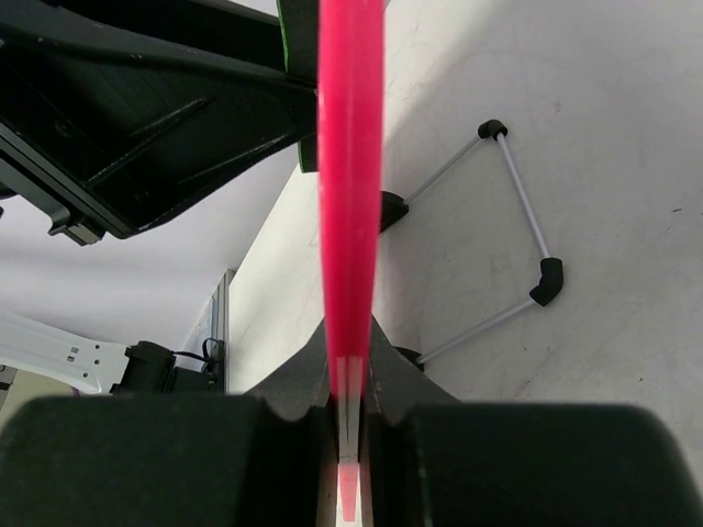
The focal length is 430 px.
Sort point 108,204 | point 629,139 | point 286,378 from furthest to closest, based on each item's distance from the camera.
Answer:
point 629,139 > point 108,204 > point 286,378

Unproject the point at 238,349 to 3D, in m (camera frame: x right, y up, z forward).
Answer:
(-0.167, -0.118, 0.630)

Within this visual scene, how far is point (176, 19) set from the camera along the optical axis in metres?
0.144

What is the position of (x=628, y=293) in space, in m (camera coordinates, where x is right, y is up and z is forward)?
(0.122, -0.011, 0.188)

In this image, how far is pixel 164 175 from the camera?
0.469 ft

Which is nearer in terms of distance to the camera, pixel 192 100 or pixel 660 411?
pixel 192 100

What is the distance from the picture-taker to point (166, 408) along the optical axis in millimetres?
34

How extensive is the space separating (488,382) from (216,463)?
226 millimetres

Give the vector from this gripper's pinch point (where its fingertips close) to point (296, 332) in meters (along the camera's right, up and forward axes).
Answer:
(-0.062, -0.053, 0.330)

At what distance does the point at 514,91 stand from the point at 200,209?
62.3cm

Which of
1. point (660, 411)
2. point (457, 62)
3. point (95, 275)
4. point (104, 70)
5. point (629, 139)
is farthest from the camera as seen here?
point (95, 275)

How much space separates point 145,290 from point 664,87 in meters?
0.870

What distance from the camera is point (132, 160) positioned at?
0.137 meters

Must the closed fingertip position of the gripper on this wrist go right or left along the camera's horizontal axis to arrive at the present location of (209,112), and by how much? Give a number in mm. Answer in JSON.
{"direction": "left", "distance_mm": 42}

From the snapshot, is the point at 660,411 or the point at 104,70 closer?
the point at 104,70

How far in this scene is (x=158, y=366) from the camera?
0.566 m

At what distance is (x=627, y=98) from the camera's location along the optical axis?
22.4 centimetres

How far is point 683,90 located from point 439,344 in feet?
0.605

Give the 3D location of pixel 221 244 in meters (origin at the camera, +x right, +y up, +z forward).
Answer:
(-0.258, 0.049, 0.839)

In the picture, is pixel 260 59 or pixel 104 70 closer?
pixel 104 70

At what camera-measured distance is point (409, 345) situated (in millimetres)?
307

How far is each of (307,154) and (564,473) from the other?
0.138 metres

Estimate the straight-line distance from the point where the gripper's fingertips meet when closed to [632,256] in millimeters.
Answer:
138

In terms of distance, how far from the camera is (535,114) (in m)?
0.279

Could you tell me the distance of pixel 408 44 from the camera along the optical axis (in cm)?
51.7

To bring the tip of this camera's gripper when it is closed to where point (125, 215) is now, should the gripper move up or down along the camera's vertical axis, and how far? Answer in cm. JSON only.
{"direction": "up", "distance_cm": 3.5}

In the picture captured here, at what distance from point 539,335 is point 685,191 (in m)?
0.090
